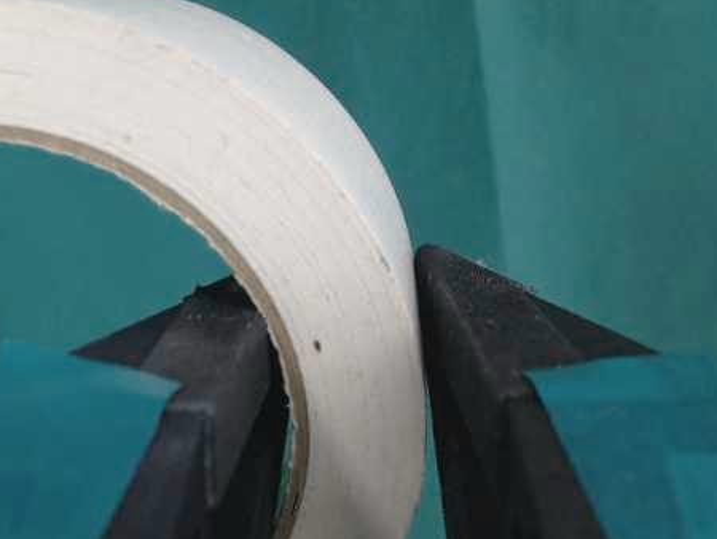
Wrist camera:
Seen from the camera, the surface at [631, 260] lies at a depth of 35.5 cm.
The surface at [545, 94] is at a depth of 34.9 cm.
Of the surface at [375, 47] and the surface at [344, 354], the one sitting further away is the surface at [375, 47].
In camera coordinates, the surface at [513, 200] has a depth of 35.6 cm.
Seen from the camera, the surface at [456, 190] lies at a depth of 35.5 cm.
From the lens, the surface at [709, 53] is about 34.9 cm away.
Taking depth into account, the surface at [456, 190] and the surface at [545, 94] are 4.5 cm apart.
